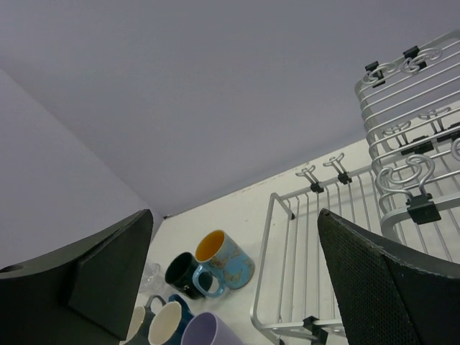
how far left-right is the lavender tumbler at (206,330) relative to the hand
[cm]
left 5.1 cm
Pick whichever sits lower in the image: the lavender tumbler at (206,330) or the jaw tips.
the lavender tumbler at (206,330)
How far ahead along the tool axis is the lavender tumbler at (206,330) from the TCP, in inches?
1.1 in
